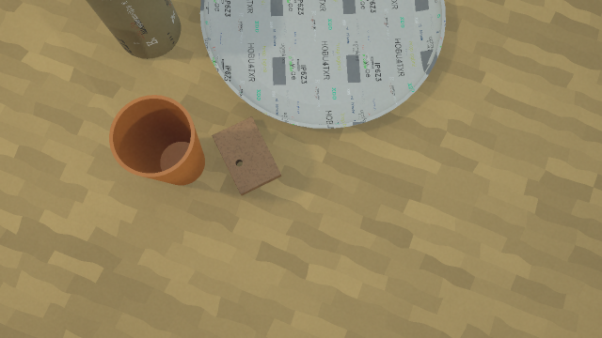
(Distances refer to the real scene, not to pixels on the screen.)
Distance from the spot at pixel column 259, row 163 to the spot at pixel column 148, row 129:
4in
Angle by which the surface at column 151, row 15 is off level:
90°
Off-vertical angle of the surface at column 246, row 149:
90°
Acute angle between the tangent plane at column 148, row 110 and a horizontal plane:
84°
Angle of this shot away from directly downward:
11°
